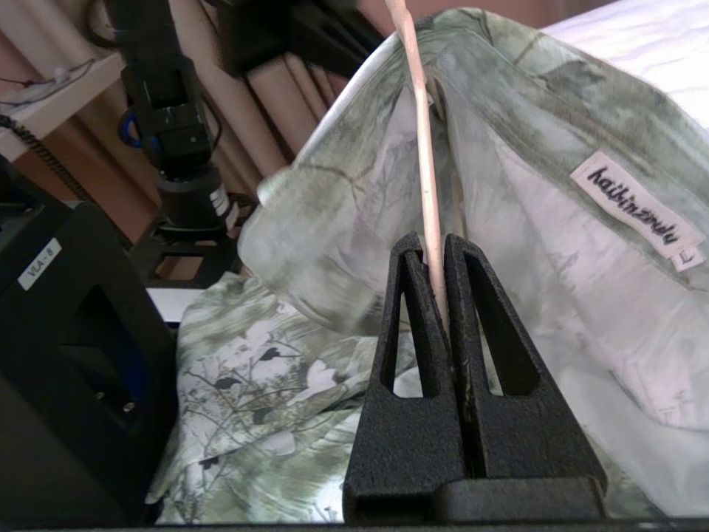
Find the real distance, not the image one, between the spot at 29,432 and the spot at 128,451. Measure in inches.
3.6 in
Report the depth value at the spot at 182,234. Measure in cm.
It's 64.5 cm away.
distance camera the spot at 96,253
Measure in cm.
35.3 cm or so.
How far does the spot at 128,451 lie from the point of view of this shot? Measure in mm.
About 394 mm from the camera.
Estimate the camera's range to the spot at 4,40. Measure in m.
1.197 m or so.
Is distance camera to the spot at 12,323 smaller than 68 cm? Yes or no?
Yes
